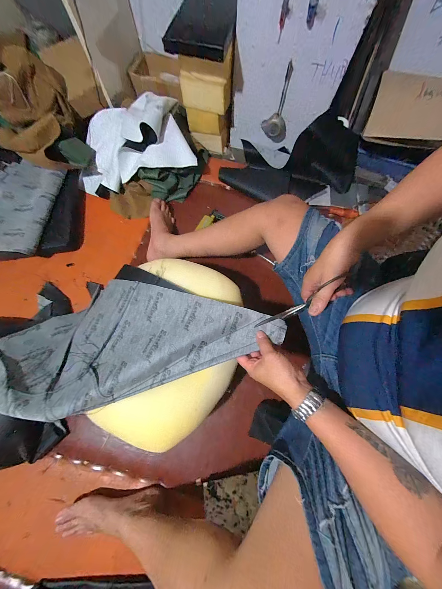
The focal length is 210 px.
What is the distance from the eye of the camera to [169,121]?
0.705 m

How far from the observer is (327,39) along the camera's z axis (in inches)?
21.02

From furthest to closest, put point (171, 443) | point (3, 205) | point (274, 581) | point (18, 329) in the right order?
point (3, 205)
point (18, 329)
point (171, 443)
point (274, 581)

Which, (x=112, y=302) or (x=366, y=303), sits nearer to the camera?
(x=366, y=303)

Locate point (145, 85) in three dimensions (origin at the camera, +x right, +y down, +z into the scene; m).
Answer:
(-0.276, -0.763, 0.784)

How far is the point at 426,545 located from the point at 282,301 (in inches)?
21.03

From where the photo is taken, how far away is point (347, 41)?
1.743ft

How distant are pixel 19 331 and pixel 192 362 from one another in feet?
1.630

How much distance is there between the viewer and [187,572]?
0.330 meters

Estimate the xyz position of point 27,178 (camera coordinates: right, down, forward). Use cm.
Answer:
(-65.2, -39.3, 72.4)

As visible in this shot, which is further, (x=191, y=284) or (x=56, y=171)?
(x=56, y=171)

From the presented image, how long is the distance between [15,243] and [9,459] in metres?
0.589

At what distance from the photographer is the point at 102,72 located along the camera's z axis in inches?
27.98

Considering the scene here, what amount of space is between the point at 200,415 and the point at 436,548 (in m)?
0.370

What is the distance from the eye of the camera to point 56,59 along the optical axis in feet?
2.531

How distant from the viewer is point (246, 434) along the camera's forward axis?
609mm

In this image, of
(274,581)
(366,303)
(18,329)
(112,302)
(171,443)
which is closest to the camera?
(274,581)

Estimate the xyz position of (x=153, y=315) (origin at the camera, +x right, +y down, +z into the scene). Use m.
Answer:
(-0.154, 0.047, 0.493)

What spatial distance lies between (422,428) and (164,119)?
93.1 cm

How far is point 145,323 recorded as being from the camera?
0.487 metres

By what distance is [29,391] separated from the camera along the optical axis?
0.463m

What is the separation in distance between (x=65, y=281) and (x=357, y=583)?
904 mm

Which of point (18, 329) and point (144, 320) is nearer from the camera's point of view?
point (144, 320)
